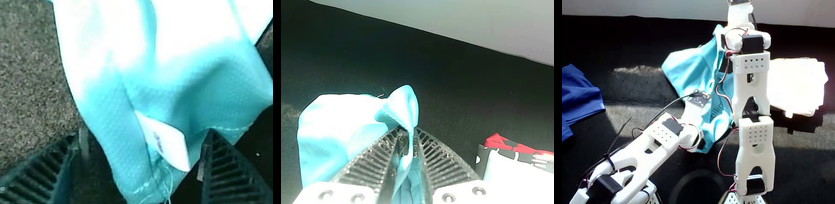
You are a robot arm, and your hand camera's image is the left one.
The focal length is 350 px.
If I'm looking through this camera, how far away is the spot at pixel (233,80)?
roughly 12.9 centimeters
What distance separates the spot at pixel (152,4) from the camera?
roughly 12.3 centimeters
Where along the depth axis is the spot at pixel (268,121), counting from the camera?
roughly 15.2 centimeters
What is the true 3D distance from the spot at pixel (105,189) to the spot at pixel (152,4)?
roughly 8.0 centimeters
